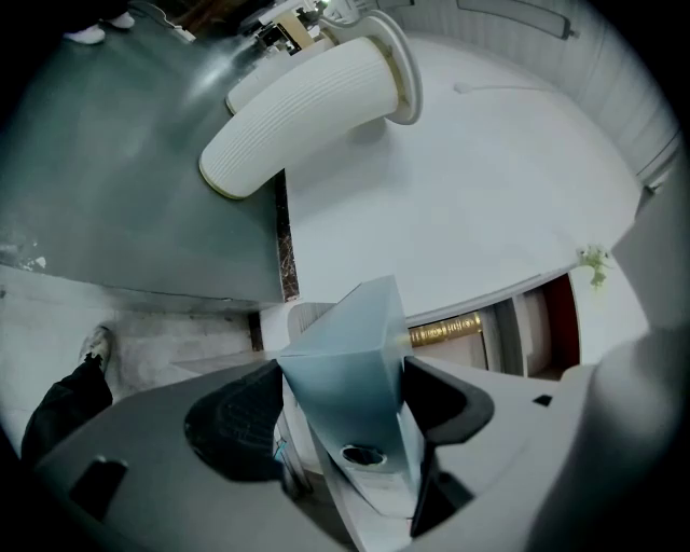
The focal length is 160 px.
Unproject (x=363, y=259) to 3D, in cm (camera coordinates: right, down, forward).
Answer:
(7.5, -7.5, 58.5)

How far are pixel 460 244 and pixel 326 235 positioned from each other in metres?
0.51

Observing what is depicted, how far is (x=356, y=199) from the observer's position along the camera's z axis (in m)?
0.63

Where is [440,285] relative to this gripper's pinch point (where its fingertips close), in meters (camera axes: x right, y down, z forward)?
(0.301, -0.036, 0.363)

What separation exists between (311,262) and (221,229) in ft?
1.21

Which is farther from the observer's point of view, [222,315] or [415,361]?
[222,315]

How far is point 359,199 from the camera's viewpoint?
24.63 inches

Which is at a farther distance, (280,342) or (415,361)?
(280,342)

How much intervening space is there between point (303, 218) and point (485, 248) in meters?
0.74

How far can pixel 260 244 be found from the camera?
655 mm

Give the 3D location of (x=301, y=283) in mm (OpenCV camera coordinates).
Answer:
(-179, 14, 678)

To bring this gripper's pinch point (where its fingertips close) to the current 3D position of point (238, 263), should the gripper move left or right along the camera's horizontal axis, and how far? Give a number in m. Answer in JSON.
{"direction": "left", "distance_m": 0.393}

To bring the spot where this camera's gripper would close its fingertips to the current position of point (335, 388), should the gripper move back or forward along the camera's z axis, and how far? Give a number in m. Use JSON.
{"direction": "back", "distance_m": 0.021}

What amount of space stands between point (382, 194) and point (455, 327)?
21.03 inches

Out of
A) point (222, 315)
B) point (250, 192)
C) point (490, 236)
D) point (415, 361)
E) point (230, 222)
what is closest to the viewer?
point (415, 361)

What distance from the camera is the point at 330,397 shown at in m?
0.09

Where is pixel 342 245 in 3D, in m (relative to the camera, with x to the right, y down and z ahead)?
(-0.004, -0.136, 0.627)

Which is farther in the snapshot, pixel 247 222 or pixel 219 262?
pixel 247 222

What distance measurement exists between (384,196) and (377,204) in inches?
1.63

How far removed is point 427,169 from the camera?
0.53m

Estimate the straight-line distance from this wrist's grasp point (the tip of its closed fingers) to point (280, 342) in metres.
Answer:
0.68

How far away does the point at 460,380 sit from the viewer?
0.200 ft

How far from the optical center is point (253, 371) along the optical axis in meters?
0.08

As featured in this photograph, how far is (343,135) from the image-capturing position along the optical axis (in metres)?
0.72

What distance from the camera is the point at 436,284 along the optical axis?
0.48 m

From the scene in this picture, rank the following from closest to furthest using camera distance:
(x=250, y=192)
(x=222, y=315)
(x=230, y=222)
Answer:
(x=230, y=222) → (x=250, y=192) → (x=222, y=315)

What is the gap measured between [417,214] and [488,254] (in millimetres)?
279
